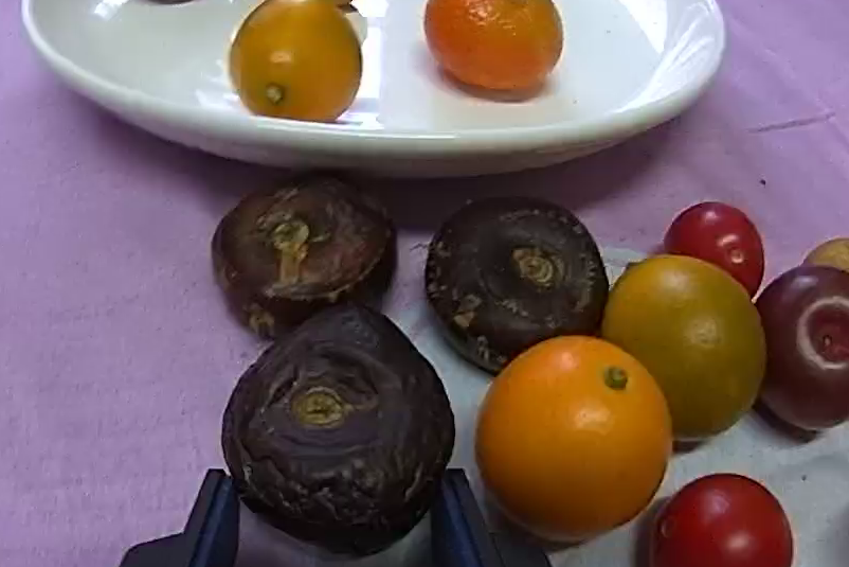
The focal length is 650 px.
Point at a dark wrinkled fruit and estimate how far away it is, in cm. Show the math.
Location: (339, 444)
Opposite edges: (261, 355), (423, 517)
Size in pixels = sqrt((423 - 261)**2 + (517 - 355)**2) = 229 px
Actual size ~ 4.3 cm
Depth = focal length * actual size / size in pixels = 650 * 4.3 / 229 = 12.2 cm
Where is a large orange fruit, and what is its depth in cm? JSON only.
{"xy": [572, 439], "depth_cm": 9.9}
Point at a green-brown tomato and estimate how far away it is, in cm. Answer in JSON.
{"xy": [683, 343], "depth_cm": 11.4}
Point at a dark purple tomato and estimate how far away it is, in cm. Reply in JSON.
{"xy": [820, 349], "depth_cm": 11.3}
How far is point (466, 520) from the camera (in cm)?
10.1
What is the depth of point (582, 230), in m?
0.141
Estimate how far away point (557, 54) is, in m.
0.177
